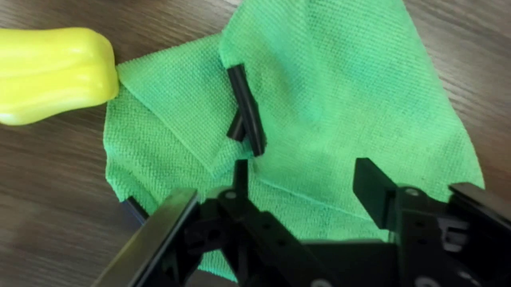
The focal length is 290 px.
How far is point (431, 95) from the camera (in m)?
0.18
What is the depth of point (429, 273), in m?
0.07
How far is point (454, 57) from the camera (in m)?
0.18
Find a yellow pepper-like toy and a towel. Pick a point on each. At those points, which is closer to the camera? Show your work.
Yellow pepper-like toy: at (57, 63), depth: about 14.3 cm
Towel: at (345, 85), depth: about 17.5 cm
Depths: 14.3 < 17.5
Closer: yellow pepper-like toy
